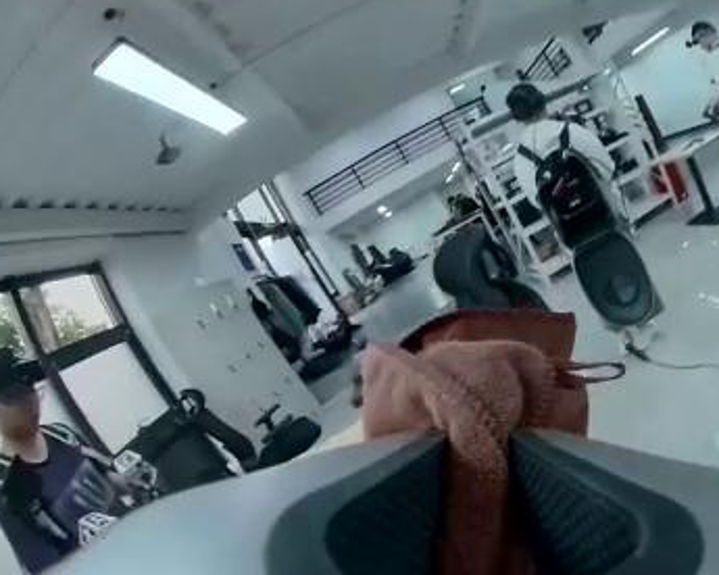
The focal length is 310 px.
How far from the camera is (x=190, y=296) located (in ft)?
9.423

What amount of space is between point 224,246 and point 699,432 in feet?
16.844

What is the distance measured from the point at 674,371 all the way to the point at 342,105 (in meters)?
3.855

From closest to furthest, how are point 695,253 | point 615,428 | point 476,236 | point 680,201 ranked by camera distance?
1. point 476,236
2. point 615,428
3. point 695,253
4. point 680,201

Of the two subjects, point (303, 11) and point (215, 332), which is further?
point (215, 332)

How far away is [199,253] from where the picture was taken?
4006 mm

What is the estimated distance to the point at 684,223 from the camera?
1.894 meters

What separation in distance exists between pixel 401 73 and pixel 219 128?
2.213 m

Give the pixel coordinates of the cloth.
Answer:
(480, 376)

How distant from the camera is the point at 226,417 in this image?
260.8cm

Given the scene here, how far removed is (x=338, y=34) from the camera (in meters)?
2.210

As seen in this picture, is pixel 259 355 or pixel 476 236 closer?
pixel 476 236

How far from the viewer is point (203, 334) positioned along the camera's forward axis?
2.747 meters

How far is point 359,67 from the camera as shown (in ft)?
9.200

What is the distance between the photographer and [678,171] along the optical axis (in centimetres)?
221.3

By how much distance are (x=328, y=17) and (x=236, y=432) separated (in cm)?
298.3

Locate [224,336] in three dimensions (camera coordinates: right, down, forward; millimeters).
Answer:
(-1237, 436, 2958)

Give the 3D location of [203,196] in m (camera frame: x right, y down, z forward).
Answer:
(-1.930, -1.052, 3.845)
